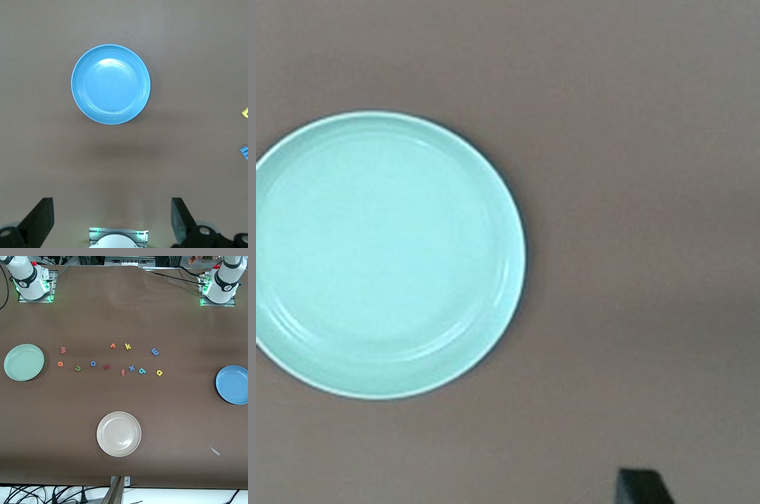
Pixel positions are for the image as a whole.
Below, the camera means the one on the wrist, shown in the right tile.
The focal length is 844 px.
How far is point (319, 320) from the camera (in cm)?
58.6
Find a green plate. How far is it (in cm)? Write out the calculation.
Pixel: (376, 255)
Edges: (375, 111), (375, 398)
Size in pixels = 398 - 111 = 287 px
Real size ≈ 19.8 cm
Depth = focal length * real size / size in pixels = 844 * 19.8 / 287 = 58.2 cm
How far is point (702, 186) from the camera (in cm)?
56.3
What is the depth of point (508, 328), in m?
0.589
